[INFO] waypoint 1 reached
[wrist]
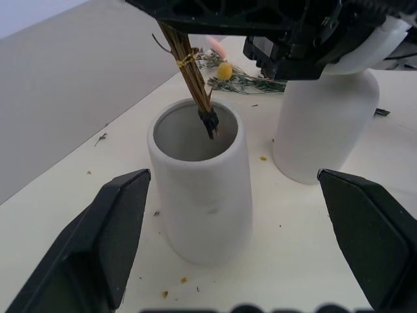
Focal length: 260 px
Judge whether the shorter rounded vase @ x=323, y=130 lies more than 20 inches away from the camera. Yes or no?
No
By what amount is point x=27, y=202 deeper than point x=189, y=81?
6.2 inches
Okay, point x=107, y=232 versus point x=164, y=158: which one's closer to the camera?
Point x=107, y=232
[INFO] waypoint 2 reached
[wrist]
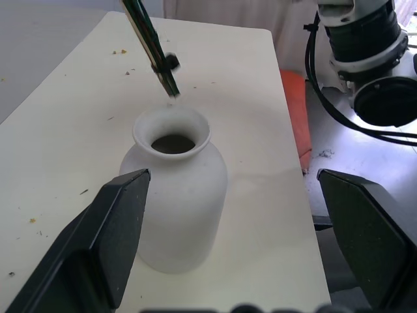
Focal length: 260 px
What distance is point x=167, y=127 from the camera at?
6.7 inches
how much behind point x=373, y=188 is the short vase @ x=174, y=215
3.3 inches
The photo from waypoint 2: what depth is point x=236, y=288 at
8.8 inches
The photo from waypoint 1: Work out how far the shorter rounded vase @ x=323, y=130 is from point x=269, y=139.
4.1 inches
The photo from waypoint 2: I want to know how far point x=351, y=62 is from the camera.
10.1 inches
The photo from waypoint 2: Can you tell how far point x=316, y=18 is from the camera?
10.4 inches
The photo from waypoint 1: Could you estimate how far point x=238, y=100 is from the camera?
14.6 inches
